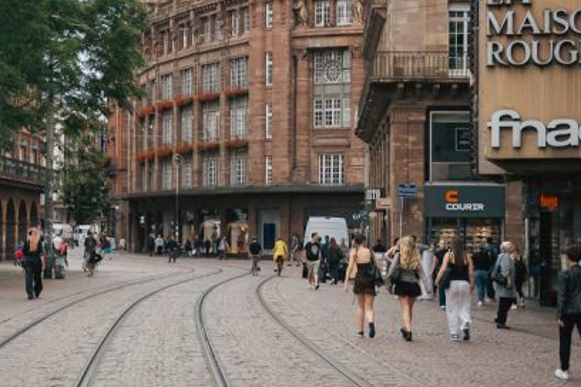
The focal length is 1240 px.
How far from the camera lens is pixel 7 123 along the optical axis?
39.2 m

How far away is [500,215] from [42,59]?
52.4 feet

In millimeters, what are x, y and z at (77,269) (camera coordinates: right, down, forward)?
(-9840, 3533, 57161)

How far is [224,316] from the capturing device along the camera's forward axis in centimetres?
2408

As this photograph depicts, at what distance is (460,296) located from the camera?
18889 millimetres

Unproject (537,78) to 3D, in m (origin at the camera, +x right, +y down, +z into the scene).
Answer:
(5.03, -2.34, 25.70)

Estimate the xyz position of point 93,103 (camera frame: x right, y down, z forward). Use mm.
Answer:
(-7538, -3454, 47116)

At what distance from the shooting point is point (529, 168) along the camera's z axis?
2811cm

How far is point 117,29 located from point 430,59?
11804 millimetres

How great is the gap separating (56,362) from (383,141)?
37591mm

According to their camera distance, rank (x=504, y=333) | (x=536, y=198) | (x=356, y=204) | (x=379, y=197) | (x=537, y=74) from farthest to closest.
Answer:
1. (x=356, y=204)
2. (x=379, y=197)
3. (x=536, y=198)
4. (x=537, y=74)
5. (x=504, y=333)

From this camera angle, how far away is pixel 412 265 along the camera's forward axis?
1868 centimetres

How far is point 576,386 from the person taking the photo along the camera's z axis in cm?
1382

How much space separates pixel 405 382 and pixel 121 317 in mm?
10088

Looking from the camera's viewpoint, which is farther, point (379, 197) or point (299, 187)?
point (299, 187)

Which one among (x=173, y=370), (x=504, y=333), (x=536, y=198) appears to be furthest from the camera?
(x=536, y=198)

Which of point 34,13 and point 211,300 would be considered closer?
point 211,300

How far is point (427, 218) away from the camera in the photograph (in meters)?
44.0

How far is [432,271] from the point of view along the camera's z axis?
3506cm

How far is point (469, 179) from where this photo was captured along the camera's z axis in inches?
1829

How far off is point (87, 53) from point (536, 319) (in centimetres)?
2570

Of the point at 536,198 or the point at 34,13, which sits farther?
the point at 34,13

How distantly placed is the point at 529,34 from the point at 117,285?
1732 centimetres
